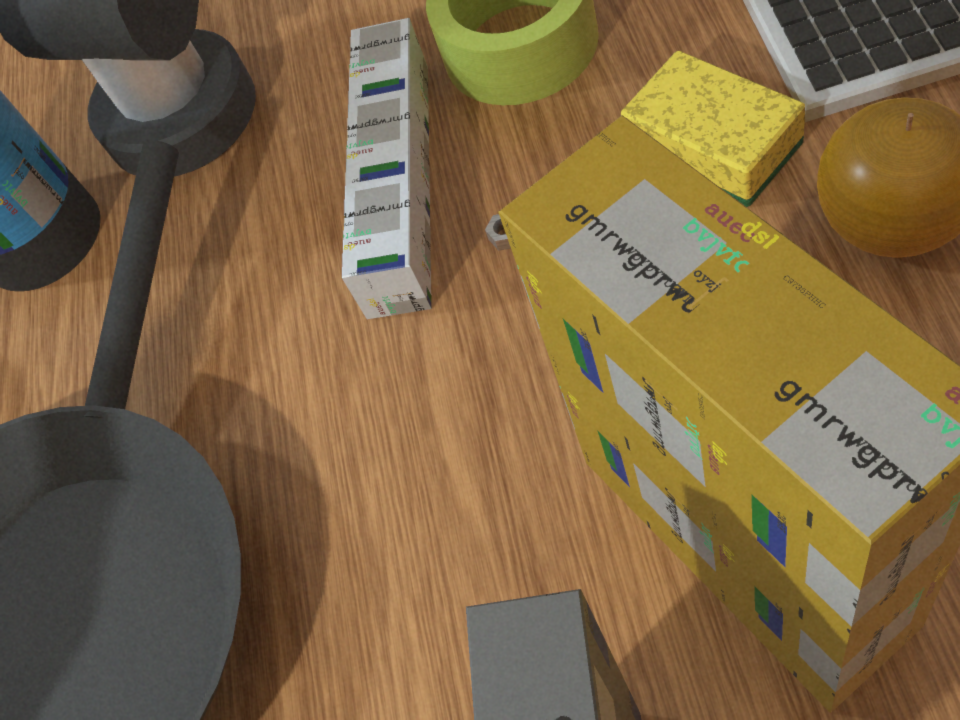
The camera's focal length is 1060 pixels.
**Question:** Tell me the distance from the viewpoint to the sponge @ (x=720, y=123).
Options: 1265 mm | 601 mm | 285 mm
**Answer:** 601 mm

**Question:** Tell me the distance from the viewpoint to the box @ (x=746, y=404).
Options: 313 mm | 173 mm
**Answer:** 313 mm

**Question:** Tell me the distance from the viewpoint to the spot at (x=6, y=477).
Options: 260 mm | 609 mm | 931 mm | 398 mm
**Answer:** 609 mm

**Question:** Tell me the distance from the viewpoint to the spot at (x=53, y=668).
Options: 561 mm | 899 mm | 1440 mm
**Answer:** 561 mm

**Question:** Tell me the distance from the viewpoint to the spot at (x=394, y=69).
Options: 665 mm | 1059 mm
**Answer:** 665 mm

